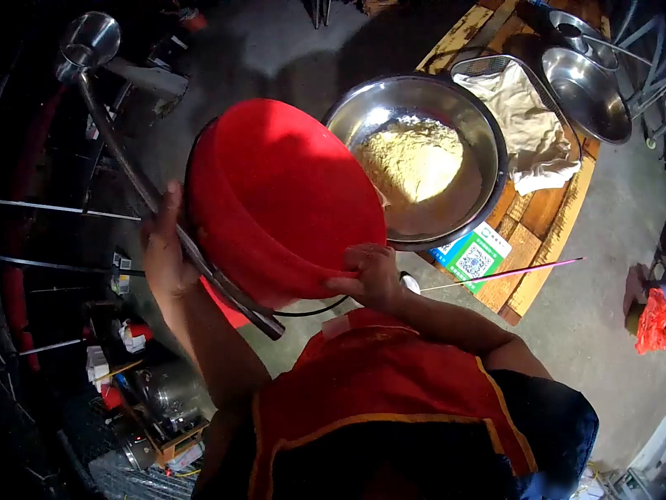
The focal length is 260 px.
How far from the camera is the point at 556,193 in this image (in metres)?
0.441

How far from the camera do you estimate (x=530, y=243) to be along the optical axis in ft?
1.544

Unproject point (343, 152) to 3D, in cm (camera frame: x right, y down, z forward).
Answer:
(1.6, -17.6, 43.9)

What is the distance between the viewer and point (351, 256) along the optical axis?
305 mm

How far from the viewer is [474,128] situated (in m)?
0.489

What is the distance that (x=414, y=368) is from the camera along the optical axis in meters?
0.224

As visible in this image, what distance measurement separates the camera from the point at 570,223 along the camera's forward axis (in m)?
0.429

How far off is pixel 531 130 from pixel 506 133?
7.7cm

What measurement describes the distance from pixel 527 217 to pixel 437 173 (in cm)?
25.4

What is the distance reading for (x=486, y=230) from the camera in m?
0.513

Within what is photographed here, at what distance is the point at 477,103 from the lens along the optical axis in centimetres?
41.0

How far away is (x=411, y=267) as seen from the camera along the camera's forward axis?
4.223 ft

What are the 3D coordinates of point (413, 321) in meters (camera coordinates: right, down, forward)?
(0.105, 0.094, 0.316)

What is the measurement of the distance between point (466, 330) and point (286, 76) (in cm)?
203.6

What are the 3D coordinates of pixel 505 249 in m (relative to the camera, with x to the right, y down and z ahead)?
(0.394, -0.003, 0.492)

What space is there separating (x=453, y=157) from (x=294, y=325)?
1346 mm
